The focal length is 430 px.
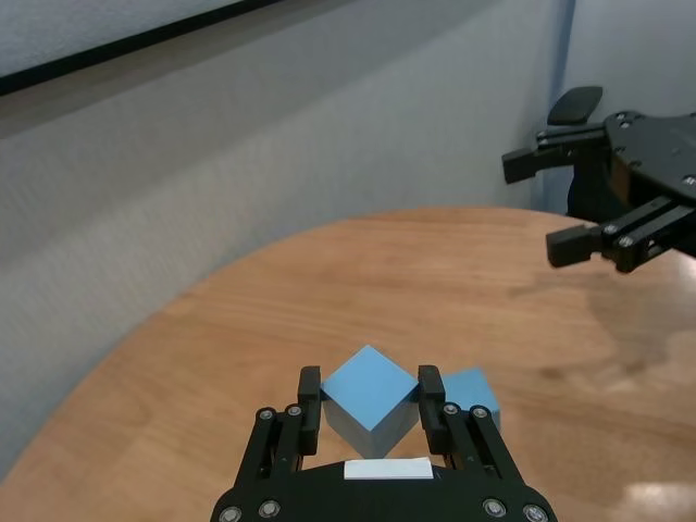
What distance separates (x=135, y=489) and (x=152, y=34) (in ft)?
1.203

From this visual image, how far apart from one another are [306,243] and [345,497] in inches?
16.31

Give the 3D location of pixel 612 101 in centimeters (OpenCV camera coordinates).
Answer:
(70.4, -42.7, 110.2)

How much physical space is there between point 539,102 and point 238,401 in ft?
3.799

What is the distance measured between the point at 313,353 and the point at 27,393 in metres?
0.273

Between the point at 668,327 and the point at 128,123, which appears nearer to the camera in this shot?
the point at 668,327

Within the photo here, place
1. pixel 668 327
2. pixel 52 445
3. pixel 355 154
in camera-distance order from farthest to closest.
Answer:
pixel 355 154, pixel 52 445, pixel 668 327

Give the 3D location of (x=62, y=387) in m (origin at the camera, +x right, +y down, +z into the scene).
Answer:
(-0.275, 0.120, 0.414)

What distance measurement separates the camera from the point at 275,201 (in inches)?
21.89

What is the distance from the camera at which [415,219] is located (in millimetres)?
490

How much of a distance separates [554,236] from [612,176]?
0.064m

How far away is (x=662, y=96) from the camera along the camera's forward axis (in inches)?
40.80

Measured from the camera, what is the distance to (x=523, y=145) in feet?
3.714

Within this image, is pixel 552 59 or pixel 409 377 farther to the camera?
pixel 552 59

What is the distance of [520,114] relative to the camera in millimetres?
1068

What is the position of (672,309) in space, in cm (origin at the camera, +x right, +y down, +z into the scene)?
(24.5, 3.3, 31.4)

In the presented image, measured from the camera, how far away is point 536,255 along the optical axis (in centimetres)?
39.5

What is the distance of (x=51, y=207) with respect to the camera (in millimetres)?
369

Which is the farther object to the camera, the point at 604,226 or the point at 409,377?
the point at 604,226

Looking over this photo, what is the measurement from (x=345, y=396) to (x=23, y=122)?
0.354 metres

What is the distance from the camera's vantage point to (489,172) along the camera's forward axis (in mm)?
1017

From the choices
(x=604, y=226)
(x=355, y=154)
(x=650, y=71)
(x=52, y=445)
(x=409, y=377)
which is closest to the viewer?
(x=409, y=377)

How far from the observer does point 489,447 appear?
0.127 m
